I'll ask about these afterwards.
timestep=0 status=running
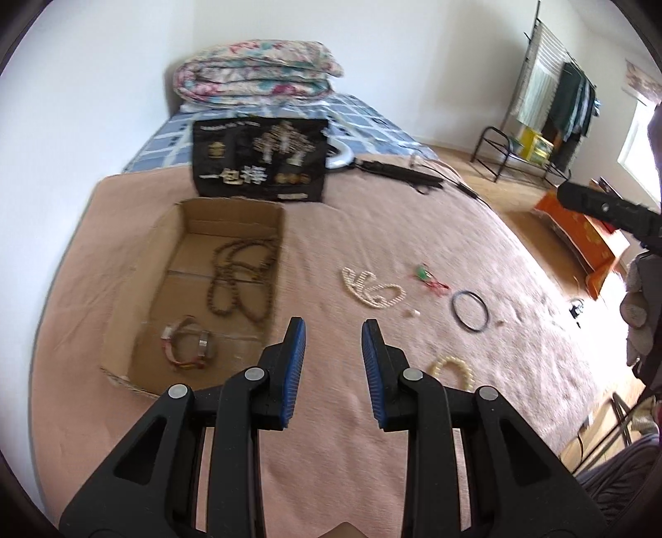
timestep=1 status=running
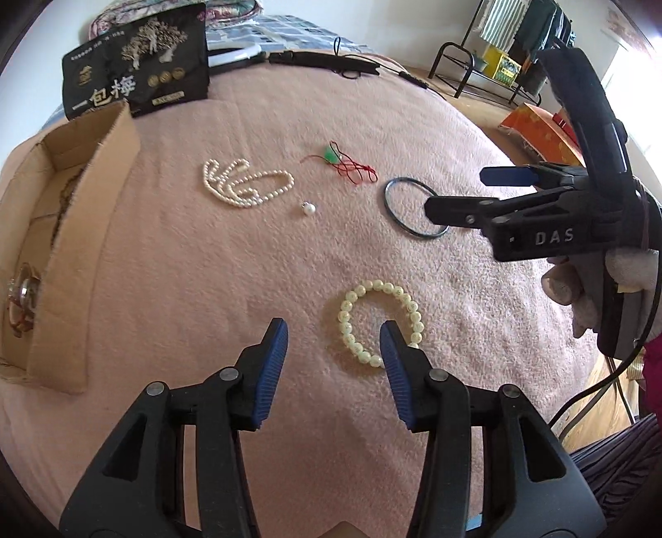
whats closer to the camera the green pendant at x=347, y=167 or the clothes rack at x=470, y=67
green pendant
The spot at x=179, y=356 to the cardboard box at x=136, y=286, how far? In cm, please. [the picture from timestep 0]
9.6
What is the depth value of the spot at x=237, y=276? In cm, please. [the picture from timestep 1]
16.2
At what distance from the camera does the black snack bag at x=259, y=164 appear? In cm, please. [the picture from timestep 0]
39.3
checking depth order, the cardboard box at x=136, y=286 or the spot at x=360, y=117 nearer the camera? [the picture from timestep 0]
cardboard box at x=136, y=286
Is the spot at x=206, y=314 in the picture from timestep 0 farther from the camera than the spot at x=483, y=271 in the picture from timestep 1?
yes
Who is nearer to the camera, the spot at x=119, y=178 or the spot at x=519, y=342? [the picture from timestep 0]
spot at x=519, y=342
